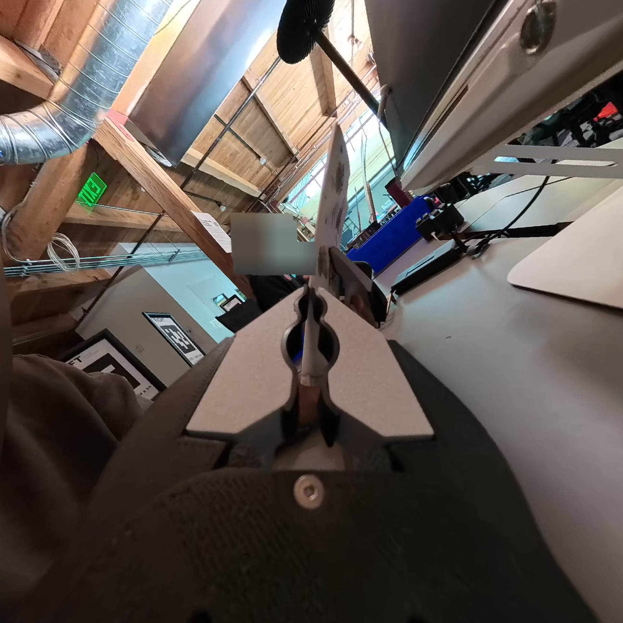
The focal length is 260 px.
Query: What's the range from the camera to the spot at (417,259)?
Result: 24.8 in.
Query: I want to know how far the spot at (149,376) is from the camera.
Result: 36.9 in.
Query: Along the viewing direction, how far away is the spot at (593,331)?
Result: 6.0 in.
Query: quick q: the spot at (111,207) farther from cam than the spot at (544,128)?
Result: Yes.
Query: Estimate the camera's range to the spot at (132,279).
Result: 170.9 in.
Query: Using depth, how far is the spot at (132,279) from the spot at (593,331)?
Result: 207.0 in.
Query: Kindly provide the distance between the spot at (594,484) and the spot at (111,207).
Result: 186.1 in.
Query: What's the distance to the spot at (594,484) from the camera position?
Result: 4.0 in.
